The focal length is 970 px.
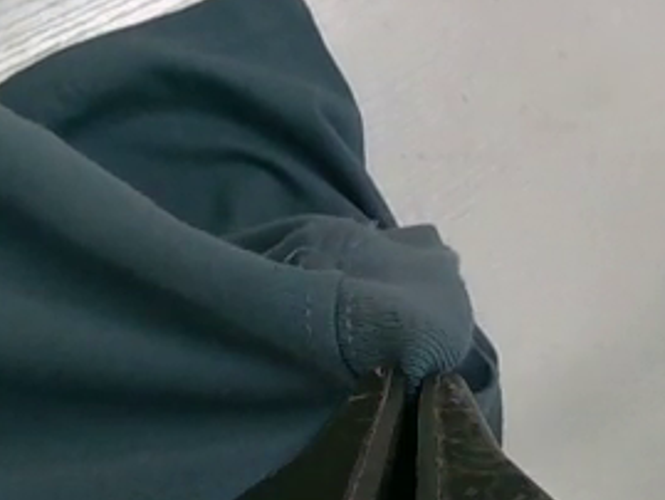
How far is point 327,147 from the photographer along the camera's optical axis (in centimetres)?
33.9

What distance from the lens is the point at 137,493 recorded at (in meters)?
0.289

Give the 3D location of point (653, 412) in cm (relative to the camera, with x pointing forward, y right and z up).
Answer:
(39.3, 13.5, -6.8)

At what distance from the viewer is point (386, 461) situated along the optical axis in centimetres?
10.7

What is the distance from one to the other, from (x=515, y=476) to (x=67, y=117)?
26.2cm

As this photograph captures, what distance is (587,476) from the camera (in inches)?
14.99

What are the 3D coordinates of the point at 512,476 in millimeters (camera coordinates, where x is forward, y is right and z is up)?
(98, 19, -23)

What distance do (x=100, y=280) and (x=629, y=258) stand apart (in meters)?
0.221

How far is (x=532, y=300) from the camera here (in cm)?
38.2

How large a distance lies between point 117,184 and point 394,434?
19.0cm

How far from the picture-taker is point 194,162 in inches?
13.39

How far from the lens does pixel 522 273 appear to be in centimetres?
38.2

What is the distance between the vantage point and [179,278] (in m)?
0.289

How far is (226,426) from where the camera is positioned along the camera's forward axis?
0.299 meters

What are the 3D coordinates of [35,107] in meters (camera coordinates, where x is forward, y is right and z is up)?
(0.327, -0.095, 0.046)

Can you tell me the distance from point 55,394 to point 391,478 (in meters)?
0.197

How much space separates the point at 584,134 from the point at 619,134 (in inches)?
0.68

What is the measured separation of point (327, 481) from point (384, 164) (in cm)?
27.8
